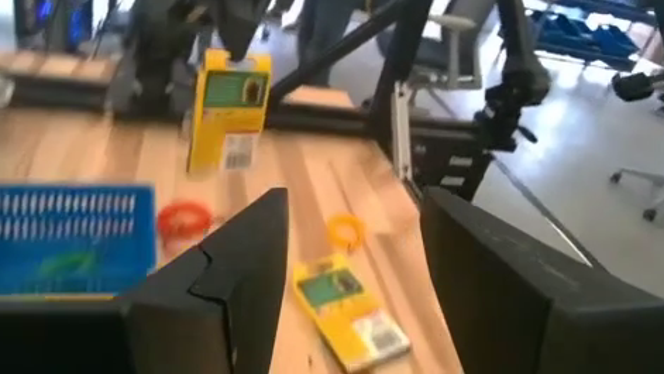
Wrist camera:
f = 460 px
forward distance from the gripper tips along the gripper's axis to the blue bin near (38, 239) (meters) ... 0.263
the blue bin near (38, 239) left or right of hand ... left
Gripper-view vertical move to the blue bin near (38, 239) ... down
